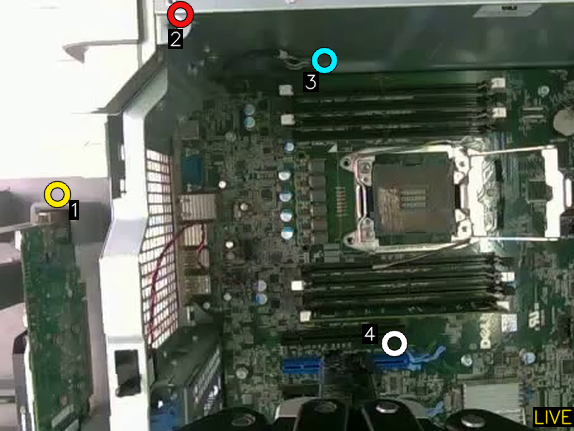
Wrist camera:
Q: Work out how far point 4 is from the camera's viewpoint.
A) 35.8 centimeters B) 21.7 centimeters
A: A
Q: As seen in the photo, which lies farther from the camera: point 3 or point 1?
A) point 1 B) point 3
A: A
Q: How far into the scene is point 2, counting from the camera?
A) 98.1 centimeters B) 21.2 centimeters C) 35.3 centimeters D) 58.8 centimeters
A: B
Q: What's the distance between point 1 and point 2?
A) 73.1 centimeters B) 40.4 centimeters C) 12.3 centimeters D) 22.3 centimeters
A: D
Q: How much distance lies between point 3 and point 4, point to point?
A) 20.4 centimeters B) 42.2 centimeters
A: A
